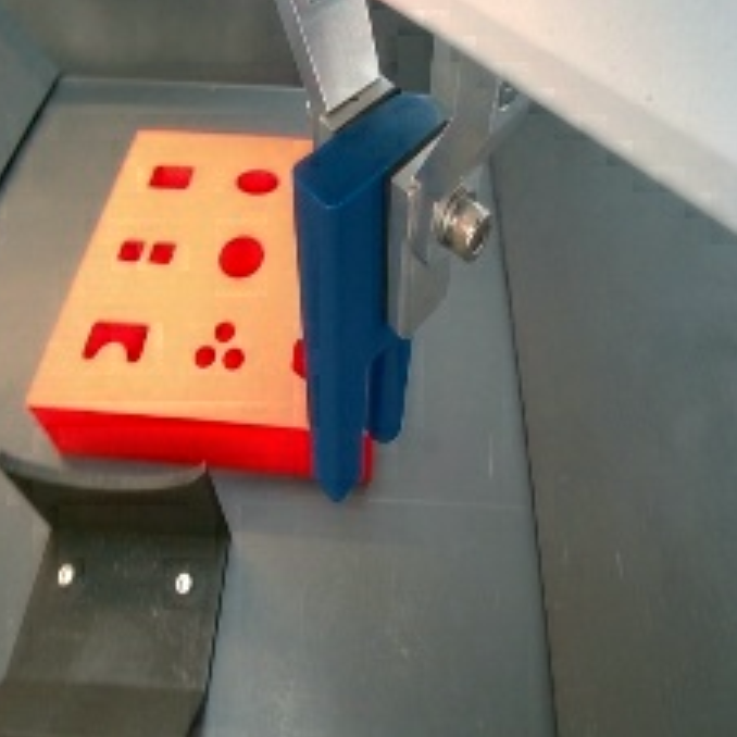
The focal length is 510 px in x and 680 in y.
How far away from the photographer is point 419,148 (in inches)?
4.69

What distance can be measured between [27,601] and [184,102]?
1.381ft

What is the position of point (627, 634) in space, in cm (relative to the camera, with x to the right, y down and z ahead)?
(14.3, 11.0, 27.8)

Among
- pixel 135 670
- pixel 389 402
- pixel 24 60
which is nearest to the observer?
pixel 389 402

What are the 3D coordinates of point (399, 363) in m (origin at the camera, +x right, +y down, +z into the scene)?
(0.010, -0.001, 0.168)

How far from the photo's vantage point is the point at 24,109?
53.9 centimetres

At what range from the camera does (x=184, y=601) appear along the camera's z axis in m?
0.32

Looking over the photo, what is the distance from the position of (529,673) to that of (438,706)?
0.193ft

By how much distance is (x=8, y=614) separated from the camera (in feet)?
1.03

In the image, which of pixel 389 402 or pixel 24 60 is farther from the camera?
pixel 24 60

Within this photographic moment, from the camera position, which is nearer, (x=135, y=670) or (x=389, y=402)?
(x=389, y=402)

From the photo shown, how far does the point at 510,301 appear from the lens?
1.460ft

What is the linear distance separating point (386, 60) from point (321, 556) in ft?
1.40

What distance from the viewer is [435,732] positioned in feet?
0.96

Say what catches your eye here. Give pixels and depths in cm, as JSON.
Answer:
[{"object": "board", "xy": [190, 220], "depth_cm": 41.0}, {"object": "fixture", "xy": [119, 598], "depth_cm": 31.4}]

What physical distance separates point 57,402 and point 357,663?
0.757 feet

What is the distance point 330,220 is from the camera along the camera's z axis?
0.11 m

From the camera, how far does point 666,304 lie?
327 millimetres
